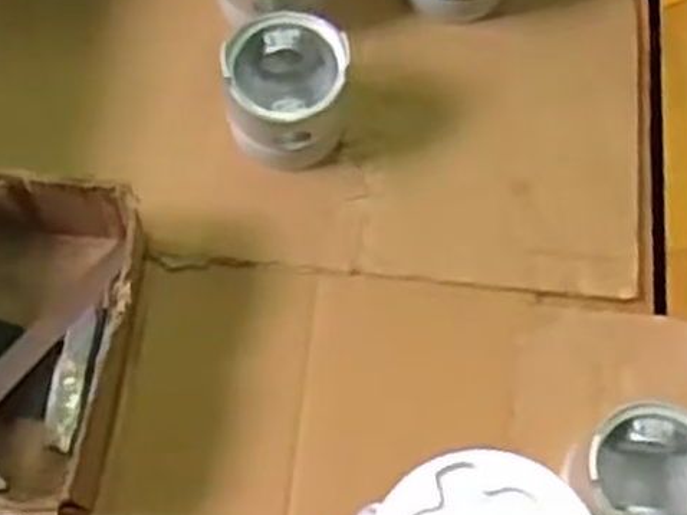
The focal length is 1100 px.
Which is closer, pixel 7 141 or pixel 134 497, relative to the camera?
pixel 134 497

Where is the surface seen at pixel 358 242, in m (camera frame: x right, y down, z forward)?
(0.011, -0.011, 0.782)

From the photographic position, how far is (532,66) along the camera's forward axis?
0.837 meters

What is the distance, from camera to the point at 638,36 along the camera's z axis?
84.4cm

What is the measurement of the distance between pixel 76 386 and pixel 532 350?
30.9 centimetres

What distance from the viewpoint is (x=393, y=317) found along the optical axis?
76.6 centimetres

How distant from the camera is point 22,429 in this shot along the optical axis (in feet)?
2.404

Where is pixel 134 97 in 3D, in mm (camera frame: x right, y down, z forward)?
(-156, -120, 819)

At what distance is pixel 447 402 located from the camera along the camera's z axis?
75.1cm

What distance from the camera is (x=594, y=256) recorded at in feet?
2.561

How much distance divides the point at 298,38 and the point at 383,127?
0.098 meters

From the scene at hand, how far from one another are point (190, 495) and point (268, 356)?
0.106m

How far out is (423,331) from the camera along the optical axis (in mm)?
763

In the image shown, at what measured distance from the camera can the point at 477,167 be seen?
80.7cm

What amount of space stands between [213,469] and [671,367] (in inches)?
12.46

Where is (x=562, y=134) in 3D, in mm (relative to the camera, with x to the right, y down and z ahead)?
(161, -91, 817)

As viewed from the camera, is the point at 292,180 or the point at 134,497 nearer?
the point at 134,497

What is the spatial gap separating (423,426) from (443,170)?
18.7 centimetres

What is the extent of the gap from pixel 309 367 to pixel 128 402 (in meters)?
0.125

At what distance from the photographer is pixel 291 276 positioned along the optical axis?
776 mm
